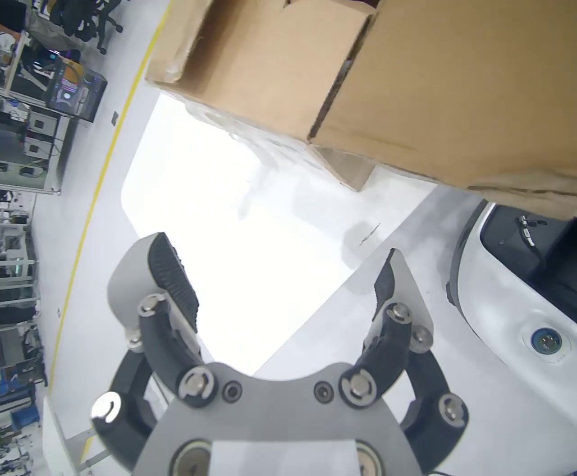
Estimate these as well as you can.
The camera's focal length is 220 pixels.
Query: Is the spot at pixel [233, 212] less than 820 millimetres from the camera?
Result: yep
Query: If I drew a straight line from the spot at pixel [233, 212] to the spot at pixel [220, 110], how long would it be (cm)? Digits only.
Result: 21.5
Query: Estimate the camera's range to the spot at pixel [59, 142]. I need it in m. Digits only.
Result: 2.299
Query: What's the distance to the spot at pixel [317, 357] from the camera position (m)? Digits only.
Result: 0.928
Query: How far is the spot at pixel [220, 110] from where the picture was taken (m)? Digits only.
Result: 0.176
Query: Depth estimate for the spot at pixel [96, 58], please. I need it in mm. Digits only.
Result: 2166
